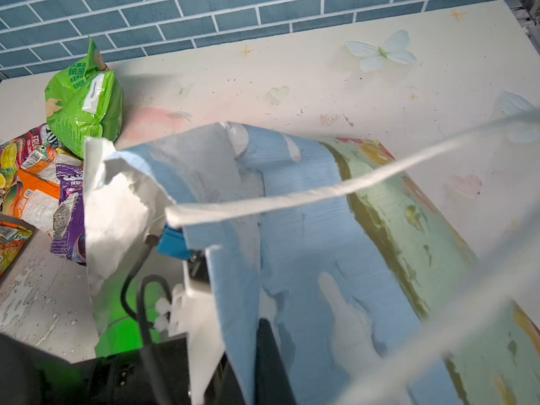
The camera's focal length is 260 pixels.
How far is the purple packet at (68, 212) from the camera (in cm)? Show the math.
Real span ≈ 13.7 cm
Endpoints: (68, 164), (68, 259)
Span in pixels = 259 − 164 = 95 px
Distance from the camera = focal length × real span / span in pixels = 260 × 13.7 / 95 = 37.5 cm
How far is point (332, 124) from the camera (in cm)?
41.5
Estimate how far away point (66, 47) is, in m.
0.616
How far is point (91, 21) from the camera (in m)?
0.558
